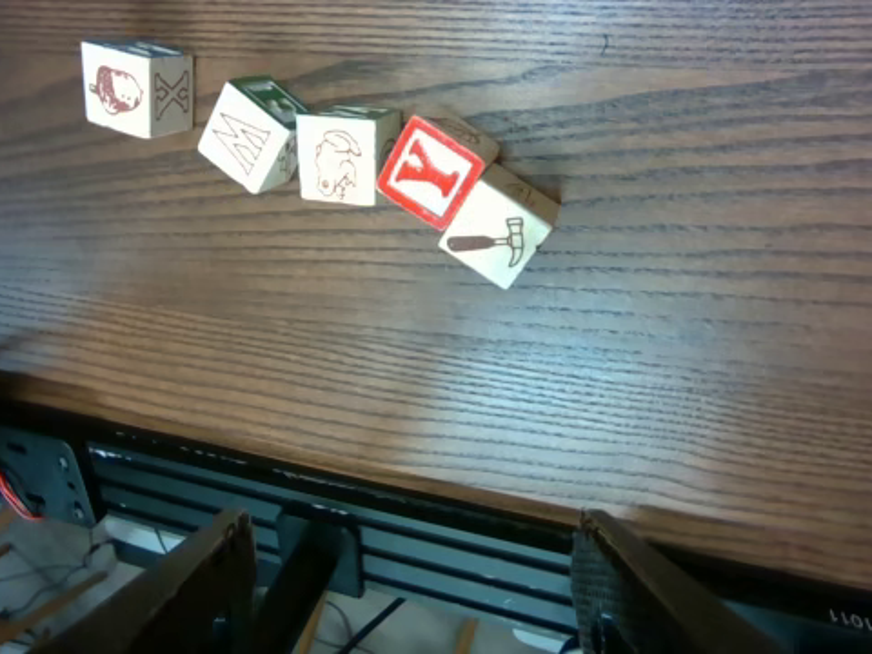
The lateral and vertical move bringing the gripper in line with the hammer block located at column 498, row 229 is 3.0 centimeters right and 1.6 centimeters up.
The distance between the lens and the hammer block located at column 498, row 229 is 20.4 centimeters.
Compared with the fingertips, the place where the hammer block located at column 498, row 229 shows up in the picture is higher.
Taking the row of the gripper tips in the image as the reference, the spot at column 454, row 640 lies below it.
